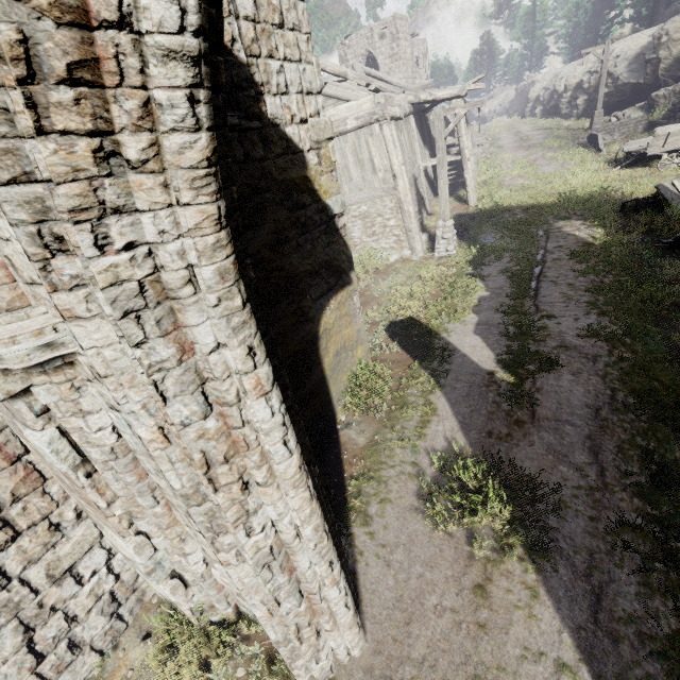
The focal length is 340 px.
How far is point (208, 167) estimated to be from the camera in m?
1.62

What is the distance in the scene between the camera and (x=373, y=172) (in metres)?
12.7

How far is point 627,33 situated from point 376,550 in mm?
44471

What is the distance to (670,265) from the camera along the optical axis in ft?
29.7

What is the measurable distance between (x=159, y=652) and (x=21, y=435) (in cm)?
358

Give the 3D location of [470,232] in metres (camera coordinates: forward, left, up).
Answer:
(14.19, -5.43, 4.50)

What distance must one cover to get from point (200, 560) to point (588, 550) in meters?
5.01

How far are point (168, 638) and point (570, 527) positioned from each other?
5738 millimetres

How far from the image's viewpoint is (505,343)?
316 inches

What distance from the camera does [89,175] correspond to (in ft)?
4.73

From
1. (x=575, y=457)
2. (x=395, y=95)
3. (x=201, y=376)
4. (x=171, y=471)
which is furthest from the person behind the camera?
(x=395, y=95)

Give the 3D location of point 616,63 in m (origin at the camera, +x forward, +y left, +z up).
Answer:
(25.03, -20.38, 20.38)

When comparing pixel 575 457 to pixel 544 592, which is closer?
pixel 544 592

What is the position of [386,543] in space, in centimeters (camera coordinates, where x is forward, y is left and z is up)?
(517, -70, -310)

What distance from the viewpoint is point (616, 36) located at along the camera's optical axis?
2938 cm

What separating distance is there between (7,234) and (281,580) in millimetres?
3418

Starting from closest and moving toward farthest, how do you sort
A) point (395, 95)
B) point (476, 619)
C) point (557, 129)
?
1. point (476, 619)
2. point (395, 95)
3. point (557, 129)

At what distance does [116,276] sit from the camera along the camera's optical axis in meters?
1.69

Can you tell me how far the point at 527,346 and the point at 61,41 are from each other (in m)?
8.45

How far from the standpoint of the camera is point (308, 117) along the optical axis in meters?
5.82

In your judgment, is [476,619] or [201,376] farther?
[476,619]

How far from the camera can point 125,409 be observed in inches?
83.8

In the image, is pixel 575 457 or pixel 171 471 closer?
pixel 171 471
